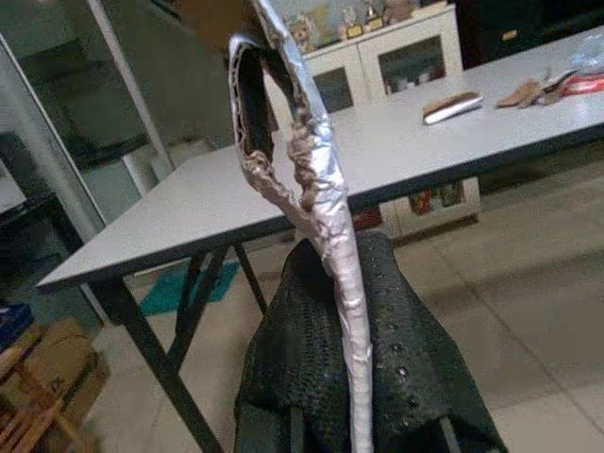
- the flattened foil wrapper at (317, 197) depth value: 6.4 cm
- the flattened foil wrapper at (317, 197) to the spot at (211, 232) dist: 43.6 cm
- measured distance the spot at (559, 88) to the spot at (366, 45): 89.8 cm
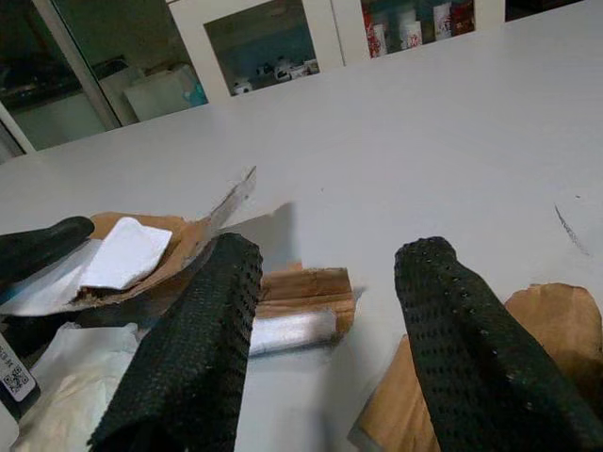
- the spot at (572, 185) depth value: 18.1 cm
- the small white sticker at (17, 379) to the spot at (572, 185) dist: 26.1 cm
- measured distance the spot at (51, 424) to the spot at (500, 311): 18.0 cm
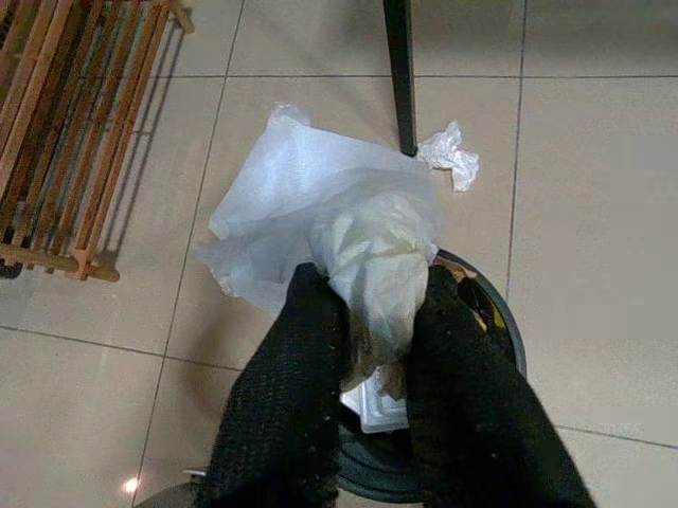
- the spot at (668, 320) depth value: 57.9 cm
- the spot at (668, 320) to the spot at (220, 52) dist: 89.4 cm
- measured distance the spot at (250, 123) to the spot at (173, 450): 59.8 cm
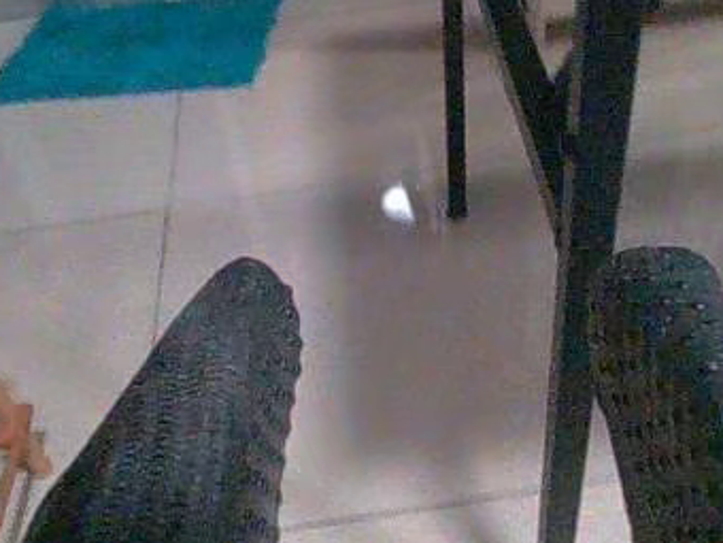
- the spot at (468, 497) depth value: 86.0 cm
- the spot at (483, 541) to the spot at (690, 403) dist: 79.9 cm
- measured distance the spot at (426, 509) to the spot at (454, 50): 51.1 cm
